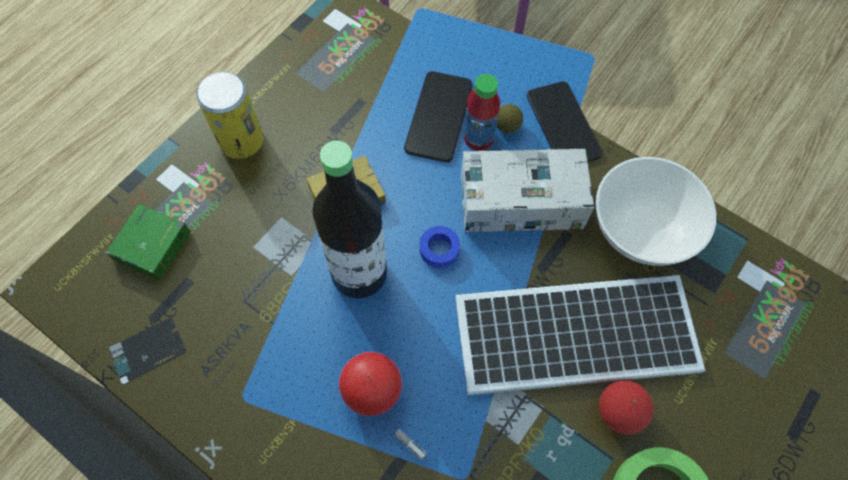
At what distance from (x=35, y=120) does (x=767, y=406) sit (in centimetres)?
192.9

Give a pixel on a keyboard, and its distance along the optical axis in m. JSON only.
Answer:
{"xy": [576, 335], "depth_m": 0.896}

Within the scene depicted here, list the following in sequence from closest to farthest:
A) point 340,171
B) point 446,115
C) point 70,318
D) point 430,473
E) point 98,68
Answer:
point 340,171, point 430,473, point 70,318, point 446,115, point 98,68

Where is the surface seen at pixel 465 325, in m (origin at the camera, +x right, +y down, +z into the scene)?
(0.053, 0.110, 0.904)

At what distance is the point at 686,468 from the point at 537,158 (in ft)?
1.40

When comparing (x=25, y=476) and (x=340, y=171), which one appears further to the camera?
(x=25, y=476)

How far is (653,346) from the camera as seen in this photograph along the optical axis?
89.1cm

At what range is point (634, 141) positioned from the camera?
194.1cm

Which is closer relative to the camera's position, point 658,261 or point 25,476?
point 658,261

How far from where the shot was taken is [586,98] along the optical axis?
2.00 meters

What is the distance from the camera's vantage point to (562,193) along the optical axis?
92.7cm

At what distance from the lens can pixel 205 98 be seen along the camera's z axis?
917mm

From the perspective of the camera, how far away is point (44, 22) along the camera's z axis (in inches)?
82.53

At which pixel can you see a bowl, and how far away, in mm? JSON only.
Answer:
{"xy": [655, 211], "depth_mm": 987}

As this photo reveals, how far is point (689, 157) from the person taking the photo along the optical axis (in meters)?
1.92

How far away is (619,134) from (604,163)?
3.230ft

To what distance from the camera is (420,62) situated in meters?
1.10

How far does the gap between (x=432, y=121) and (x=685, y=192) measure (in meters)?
0.37

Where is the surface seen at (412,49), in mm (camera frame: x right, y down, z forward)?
(-18, -300, 1107)
